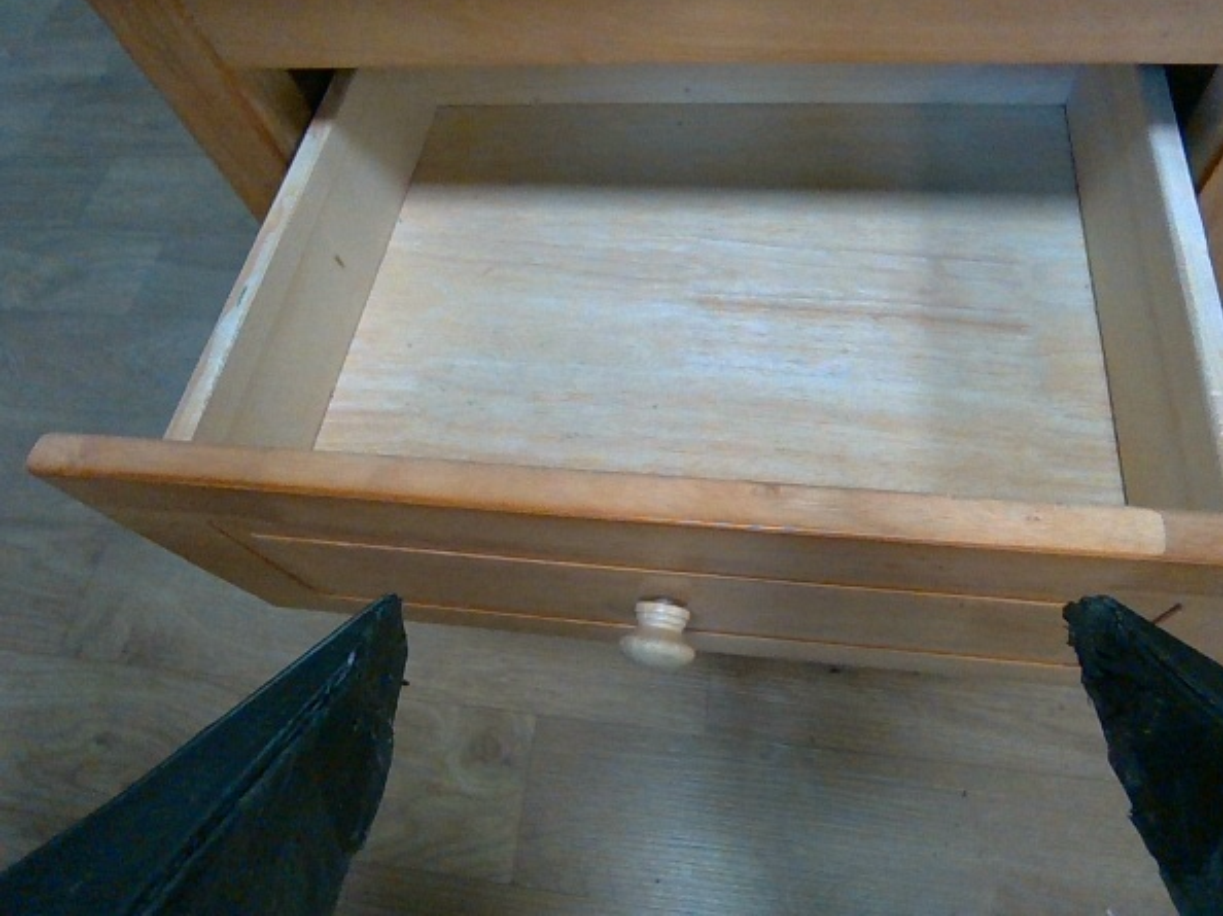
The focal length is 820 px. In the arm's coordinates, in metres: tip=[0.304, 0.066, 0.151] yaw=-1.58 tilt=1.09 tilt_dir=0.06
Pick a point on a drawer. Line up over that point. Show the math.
Drawer: pixel (620, 511)
Where the gripper would land: (771, 881)
Offset right in the picture ≈ -0.031 m
Offset up in the picture ≈ 0.061 m
Picture right, in the arm's axes = (cos(yaw), sin(yaw)) = (cos(-1.58), sin(-1.58)) = (-0.009, -1.000)
Picture up, in the arm's axes = (-sin(yaw), cos(yaw)) = (1.000, -0.009)
Move = offset right × picture right + offset up × picture up = -0.031 × (-0.009, -1.000) + 0.061 × (1.000, -0.009) = (0.061, 0.030) m
Target = tip + move = (0.304, 0.066) + (0.061, 0.030) = (0.365, 0.096) m
Distance to move = √(0.061² + 0.030²) = 0.068 m
Lined up before moving (within 0.02 m)? 0.068 ≥ 0.02, so no
